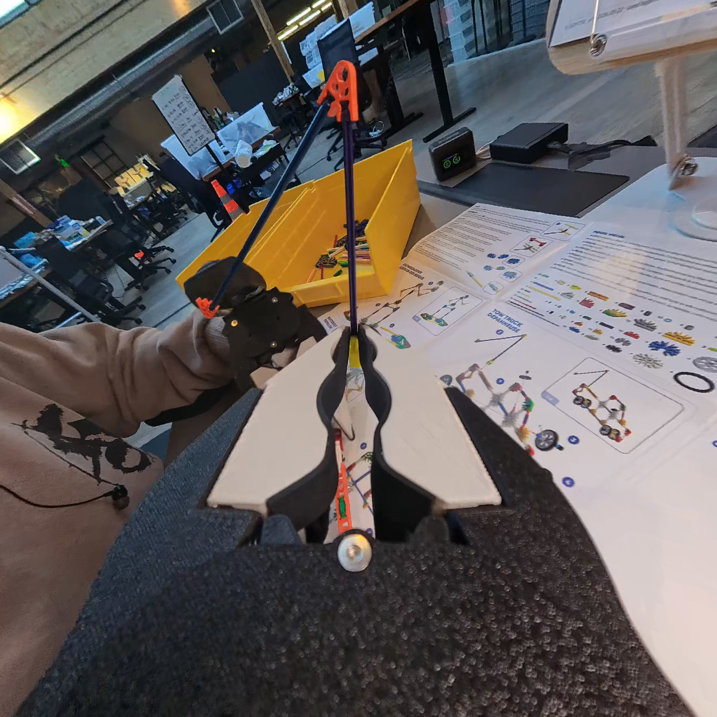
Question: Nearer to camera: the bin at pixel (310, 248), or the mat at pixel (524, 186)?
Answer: I'd say the mat.

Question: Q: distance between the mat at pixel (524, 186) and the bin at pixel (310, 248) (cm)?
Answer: Roughly 36.5 centimeters.

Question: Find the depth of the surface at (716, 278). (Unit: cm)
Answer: 24.1 centimeters from the camera.

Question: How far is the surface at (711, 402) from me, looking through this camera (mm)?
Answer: 194 millimeters from the camera.

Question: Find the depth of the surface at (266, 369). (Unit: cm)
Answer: About 28.0 centimeters from the camera.

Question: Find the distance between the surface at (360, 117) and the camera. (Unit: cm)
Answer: Close to 390.5 centimeters.

